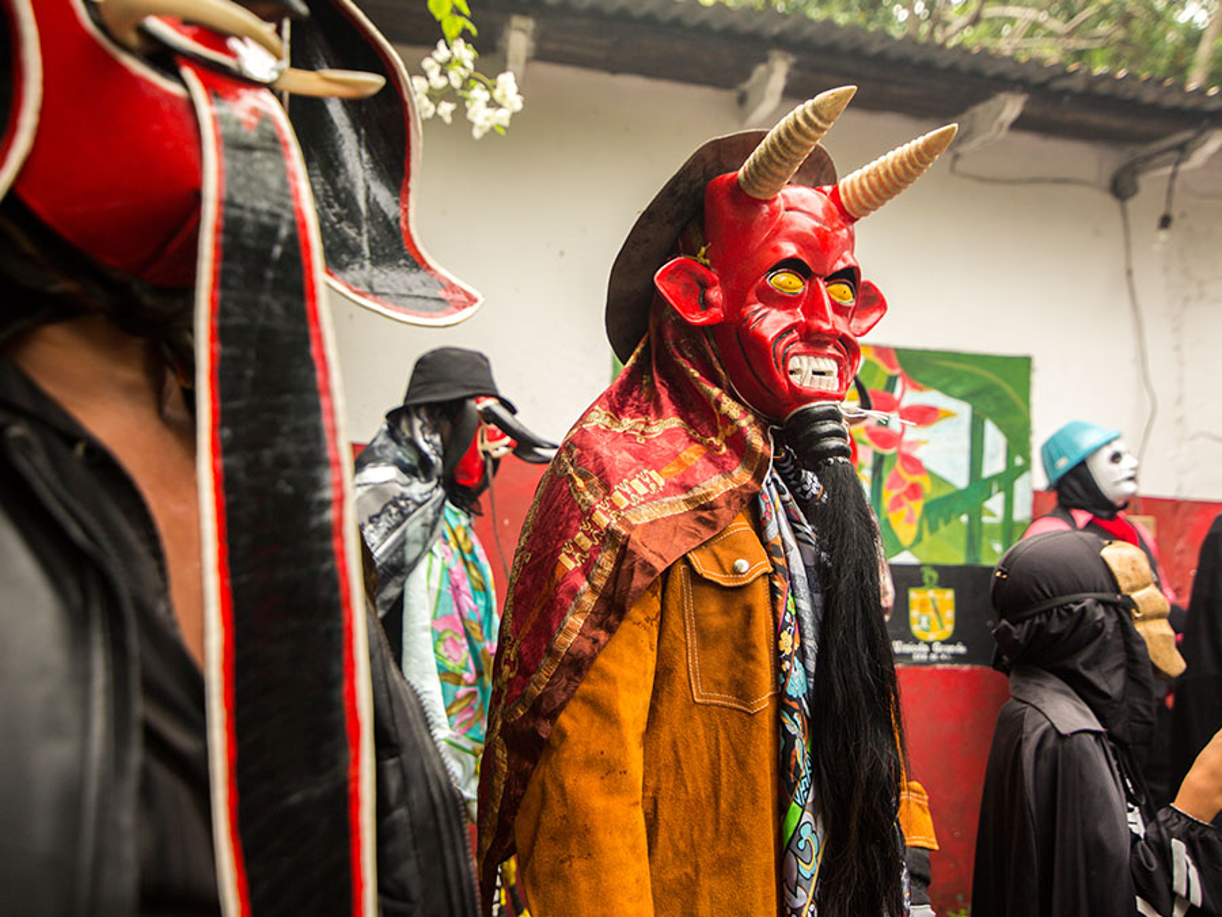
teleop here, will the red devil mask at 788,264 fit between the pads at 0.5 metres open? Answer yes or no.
yes
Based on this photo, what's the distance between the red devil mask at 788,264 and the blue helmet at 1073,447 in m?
1.68
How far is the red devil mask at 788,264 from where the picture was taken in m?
1.43
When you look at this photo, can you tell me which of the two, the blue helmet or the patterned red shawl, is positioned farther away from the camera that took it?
blue helmet
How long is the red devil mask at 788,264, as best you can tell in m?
0.42
